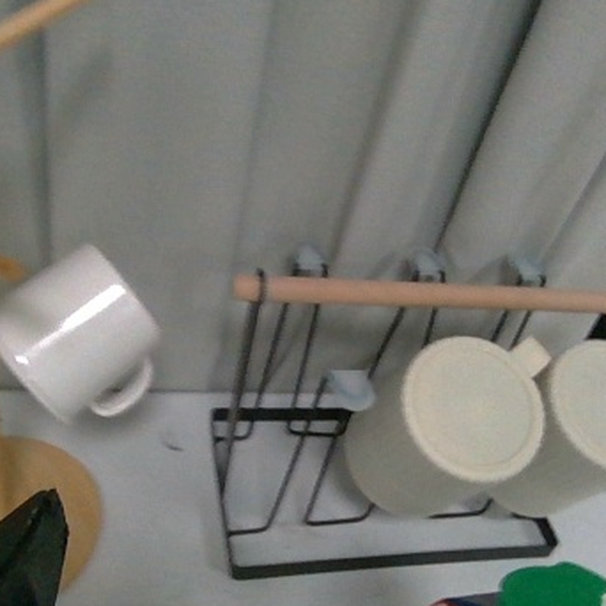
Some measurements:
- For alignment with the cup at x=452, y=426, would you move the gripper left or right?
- right
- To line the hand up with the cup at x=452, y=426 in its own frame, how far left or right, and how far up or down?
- right 2.9 in, down 5.0 in
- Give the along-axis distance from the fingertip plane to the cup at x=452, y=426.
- 7.5 in
